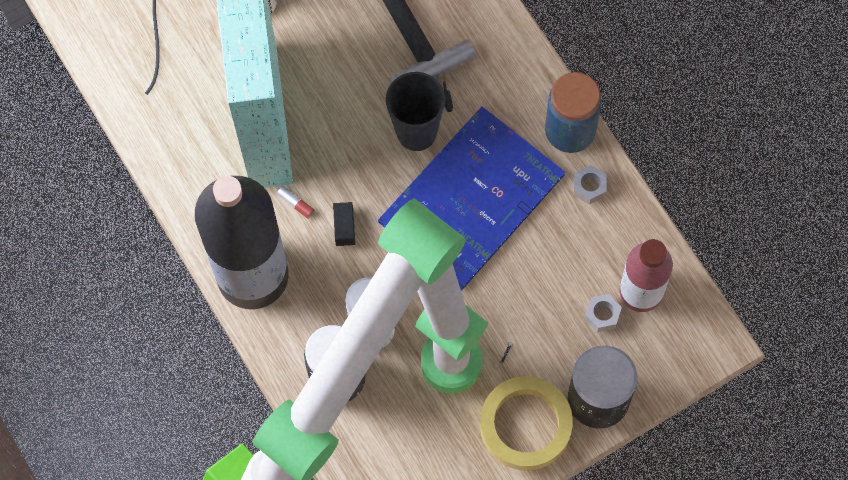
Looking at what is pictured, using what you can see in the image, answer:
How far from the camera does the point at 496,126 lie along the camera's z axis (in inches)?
102.02

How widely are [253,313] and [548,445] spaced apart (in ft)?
1.282

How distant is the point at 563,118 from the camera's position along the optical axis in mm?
2495

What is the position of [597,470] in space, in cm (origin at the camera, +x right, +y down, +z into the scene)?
(25.7, 34.1, 310.4)

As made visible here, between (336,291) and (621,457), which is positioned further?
(621,457)

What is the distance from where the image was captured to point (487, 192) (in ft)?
8.414

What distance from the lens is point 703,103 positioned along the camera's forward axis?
328.4 cm

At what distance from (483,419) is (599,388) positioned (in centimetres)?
15.7

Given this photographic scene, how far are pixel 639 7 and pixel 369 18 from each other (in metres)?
0.805

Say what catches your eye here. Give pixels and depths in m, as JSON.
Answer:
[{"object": "block", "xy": [344, 224], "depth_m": 2.537}]

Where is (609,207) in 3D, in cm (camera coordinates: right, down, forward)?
(22.7, -4.0, 256.8)

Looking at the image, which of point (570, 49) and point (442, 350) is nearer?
point (442, 350)

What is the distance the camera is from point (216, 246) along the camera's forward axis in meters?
2.313

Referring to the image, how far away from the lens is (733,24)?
10.912ft

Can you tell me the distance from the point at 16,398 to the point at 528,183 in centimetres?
98.9

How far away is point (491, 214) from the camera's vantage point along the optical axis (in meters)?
2.556

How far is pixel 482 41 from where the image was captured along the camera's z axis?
2639 mm

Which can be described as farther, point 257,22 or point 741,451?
point 741,451
